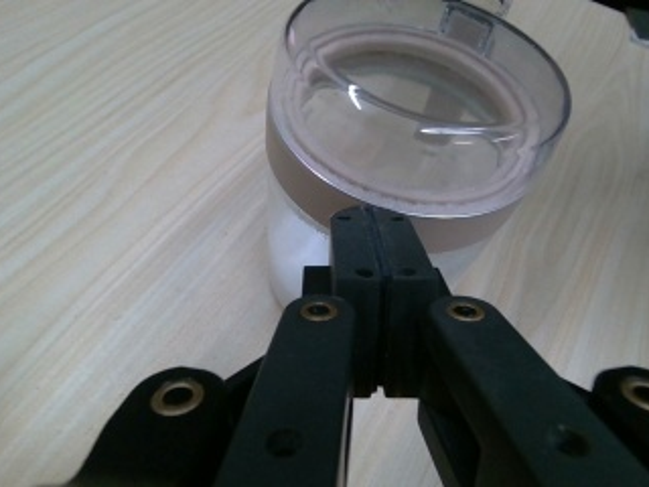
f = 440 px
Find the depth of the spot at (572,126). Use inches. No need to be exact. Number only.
11

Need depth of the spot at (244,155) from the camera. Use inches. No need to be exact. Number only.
9

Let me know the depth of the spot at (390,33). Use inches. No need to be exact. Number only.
5

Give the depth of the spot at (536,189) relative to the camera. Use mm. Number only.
242

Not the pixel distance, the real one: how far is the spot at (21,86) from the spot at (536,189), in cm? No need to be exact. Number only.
29

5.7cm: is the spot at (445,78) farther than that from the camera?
yes

